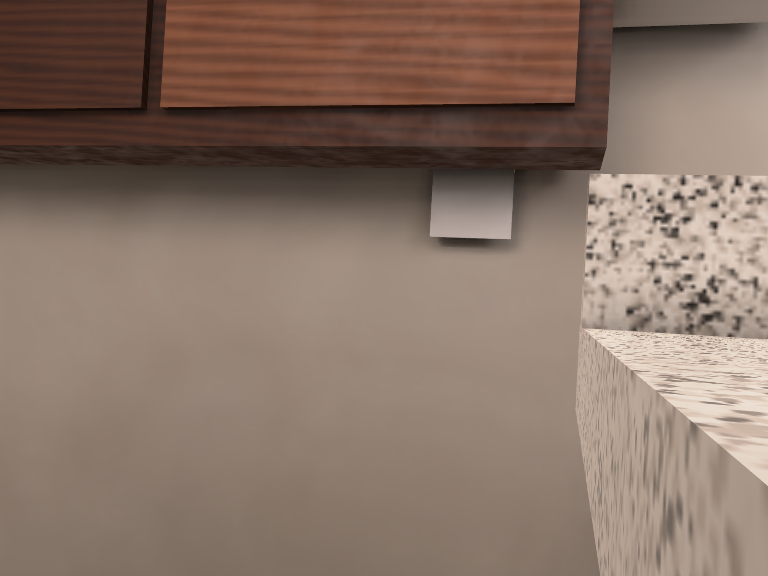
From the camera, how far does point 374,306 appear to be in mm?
1139

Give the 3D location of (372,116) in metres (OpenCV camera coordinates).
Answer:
(-0.015, -0.223, 0.941)

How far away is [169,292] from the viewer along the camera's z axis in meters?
1.225

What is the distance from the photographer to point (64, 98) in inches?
40.76

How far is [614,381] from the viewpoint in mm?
180

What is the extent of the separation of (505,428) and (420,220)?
1.125 feet

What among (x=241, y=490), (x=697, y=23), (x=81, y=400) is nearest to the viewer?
(x=697, y=23)

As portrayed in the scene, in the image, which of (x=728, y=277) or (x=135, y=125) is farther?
(x=135, y=125)

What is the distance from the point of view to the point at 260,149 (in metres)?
1.001

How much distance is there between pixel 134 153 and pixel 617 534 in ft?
3.463

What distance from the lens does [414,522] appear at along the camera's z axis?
3.654 ft

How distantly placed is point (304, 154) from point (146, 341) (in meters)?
0.458

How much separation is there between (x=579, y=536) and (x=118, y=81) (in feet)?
3.048

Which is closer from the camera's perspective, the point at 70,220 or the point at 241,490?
the point at 241,490

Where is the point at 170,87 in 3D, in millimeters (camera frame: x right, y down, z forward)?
(-294, -276, 995)

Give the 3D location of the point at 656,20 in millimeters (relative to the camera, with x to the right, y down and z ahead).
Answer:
(379, -372, 1003)

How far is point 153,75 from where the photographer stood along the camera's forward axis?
3.343 ft

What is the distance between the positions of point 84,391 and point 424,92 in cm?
79.5

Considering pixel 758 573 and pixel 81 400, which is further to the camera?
pixel 81 400

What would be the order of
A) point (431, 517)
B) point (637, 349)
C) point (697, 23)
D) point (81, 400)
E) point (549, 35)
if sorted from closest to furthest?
point (637, 349), point (549, 35), point (697, 23), point (431, 517), point (81, 400)

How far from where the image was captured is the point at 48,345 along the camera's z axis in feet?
4.195

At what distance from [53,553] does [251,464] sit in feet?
1.348

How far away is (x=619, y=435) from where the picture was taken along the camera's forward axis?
0.159 metres
